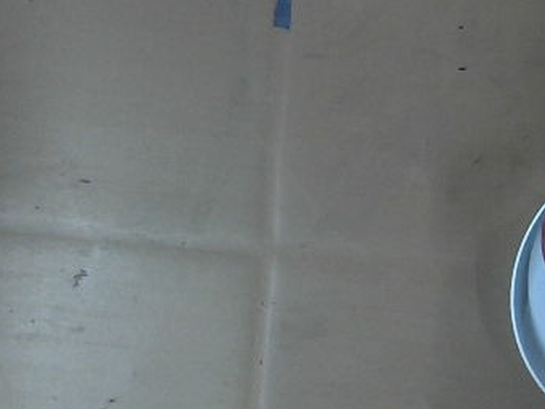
The 3D distance between the point at (178, 310) and the point at (99, 361) comes to 61 mm.
The z-distance from the camera to the point at (24, 103) is 464 mm.
The distance between the lens and the point at (3, 115) is 466 mm.
The point at (143, 85) lies at roughly 453 mm from the camera.
Along the camera's viewing axis, the point at (338, 382) is 460 mm out.
As the crow flies, the point at (24, 103) to the point at (143, 85) is 74 mm.
